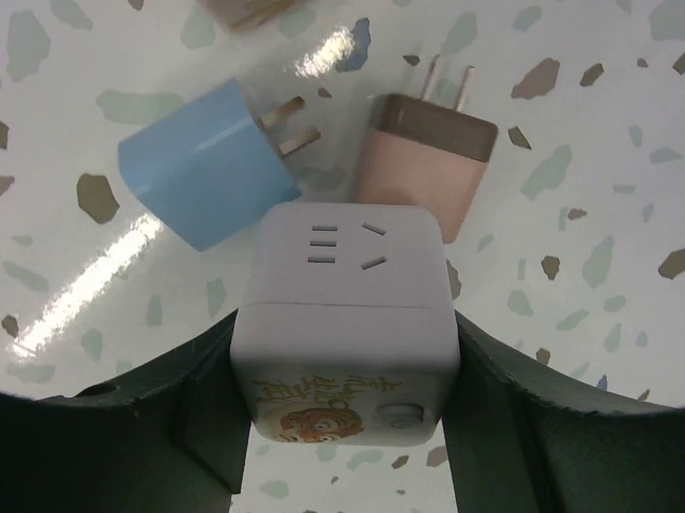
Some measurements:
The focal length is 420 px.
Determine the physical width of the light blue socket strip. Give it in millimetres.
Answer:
43 millimeters.
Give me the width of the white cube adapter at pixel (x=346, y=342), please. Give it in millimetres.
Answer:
55 millimeters.
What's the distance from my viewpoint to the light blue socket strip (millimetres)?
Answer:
128 millimeters.
